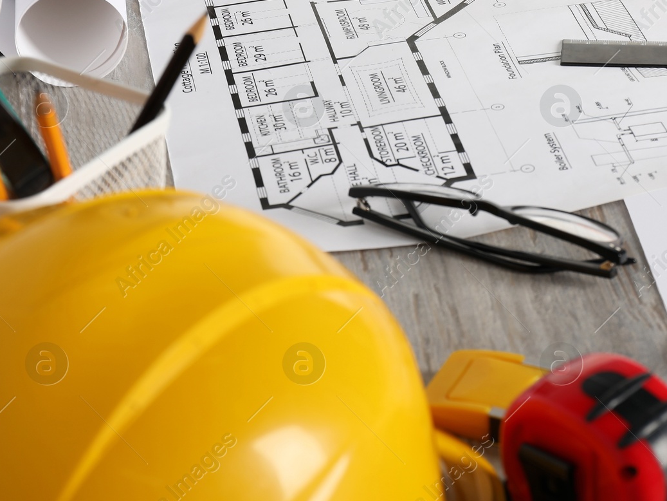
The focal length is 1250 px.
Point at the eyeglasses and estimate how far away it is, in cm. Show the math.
Location: (514, 216)
Edges: (350, 194), (633, 259)
Span in pixels = sqrt((633 - 350)^2 + (259 - 194)^2) = 290 px
Real span: about 14.9 cm
Depth = focal length * real span / span in pixels = 1250 * 14.9 / 290 = 64.2 cm
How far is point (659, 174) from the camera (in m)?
0.68
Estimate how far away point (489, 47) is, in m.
0.77
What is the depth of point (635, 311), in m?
0.61
